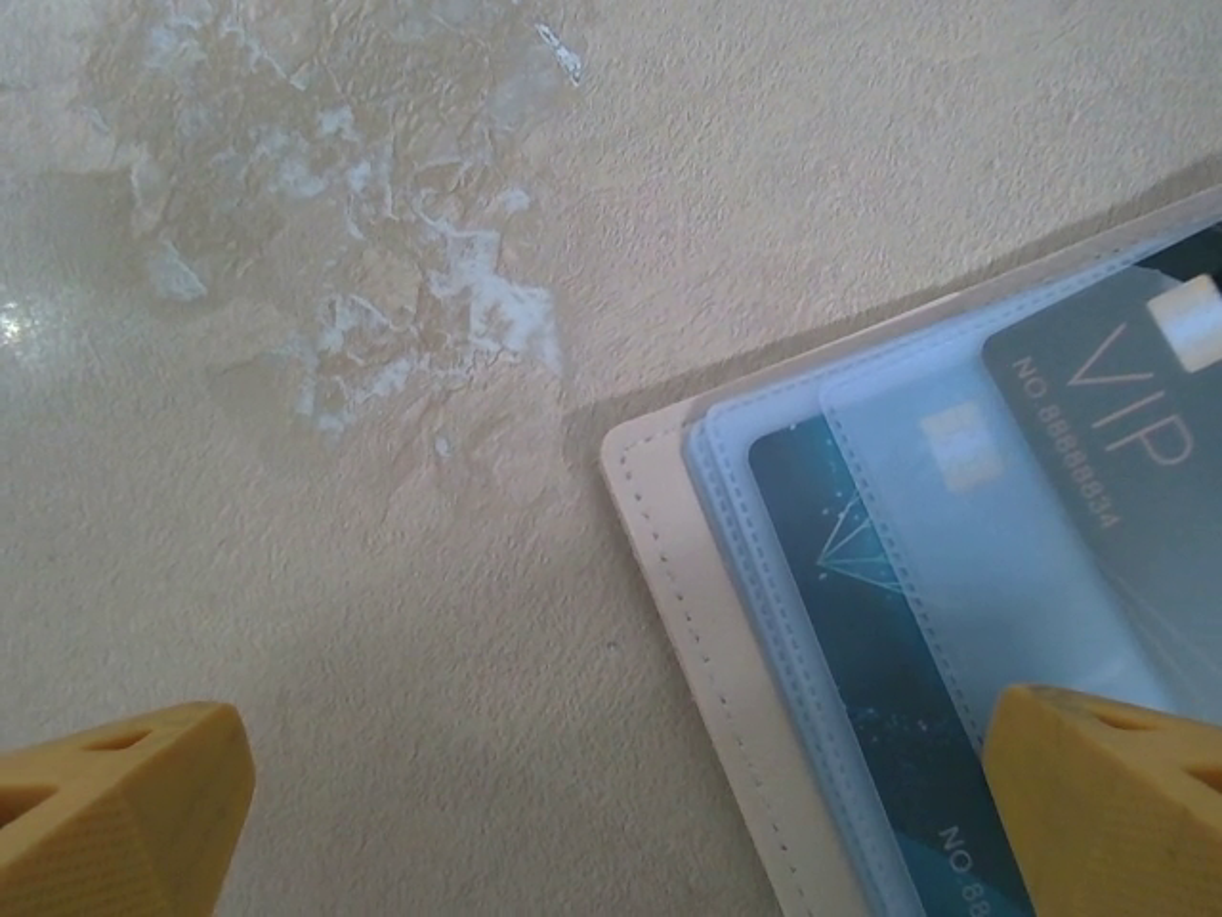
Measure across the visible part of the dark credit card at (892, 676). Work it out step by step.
True size ≈ 1.3 cm
Edges: (842, 697), (932, 661)
Apparent size = √((932 − 842)² + (697 − 661)²) = 97 px
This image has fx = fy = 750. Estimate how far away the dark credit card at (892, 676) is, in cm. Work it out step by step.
Depth = focal length × true size / apparent size = 750 × 1.3 / 97 = 10.1 cm
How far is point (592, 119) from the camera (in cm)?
11.7
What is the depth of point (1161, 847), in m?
0.064
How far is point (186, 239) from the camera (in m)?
0.117
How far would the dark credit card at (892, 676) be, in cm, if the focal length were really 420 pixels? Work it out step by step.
Depth = focal length × true size / apparent size = 420 × 1.3 / 97 = 5.6 cm
